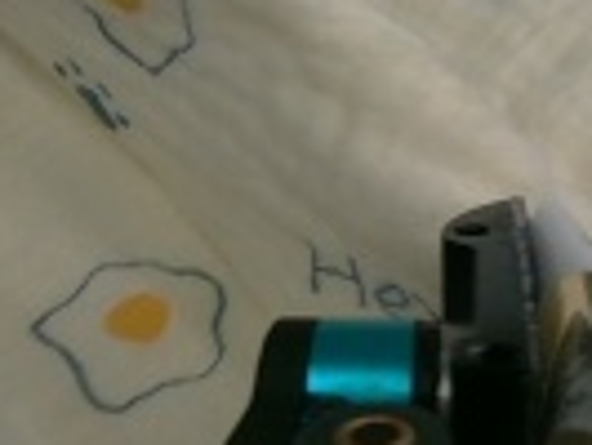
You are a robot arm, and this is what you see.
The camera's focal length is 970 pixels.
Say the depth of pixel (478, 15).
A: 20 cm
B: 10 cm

A: 20 cm

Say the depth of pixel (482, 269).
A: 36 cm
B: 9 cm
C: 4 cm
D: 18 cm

B: 9 cm

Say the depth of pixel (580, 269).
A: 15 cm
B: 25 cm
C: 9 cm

C: 9 cm

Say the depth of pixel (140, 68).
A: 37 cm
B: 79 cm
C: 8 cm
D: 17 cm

D: 17 cm

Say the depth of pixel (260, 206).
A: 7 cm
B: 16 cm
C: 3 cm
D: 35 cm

B: 16 cm

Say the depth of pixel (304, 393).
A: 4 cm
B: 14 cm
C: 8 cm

C: 8 cm

